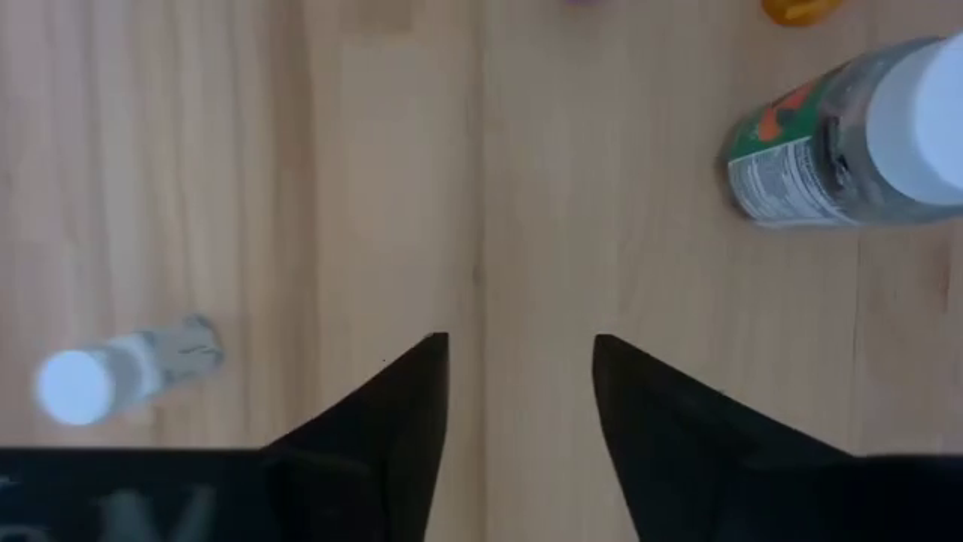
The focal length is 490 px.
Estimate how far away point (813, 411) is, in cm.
26.3
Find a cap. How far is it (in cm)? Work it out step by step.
Position in the image: (914, 119)
Endpoints: (914, 51), (914, 199)
Size in pixels = 199 - 51 = 148 px
Actual size ≈ 4.4 cm
Distance from the camera = focal length * actual size / size in pixels = 490 * 4.4 / 148 = 14.6 cm
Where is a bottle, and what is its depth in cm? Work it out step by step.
Position in the image: (844, 157)
Endpoints: (843, 64), (849, 224)
Size in pixels = sqrt((849 - 843)^2 + (224 - 64)^2) = 160 px
Actual size ≈ 5.7 cm
Distance from the camera = focal length * actual size / size in pixels = 490 * 5.7 / 160 = 17.5 cm
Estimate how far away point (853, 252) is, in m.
0.257
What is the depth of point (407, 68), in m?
0.303
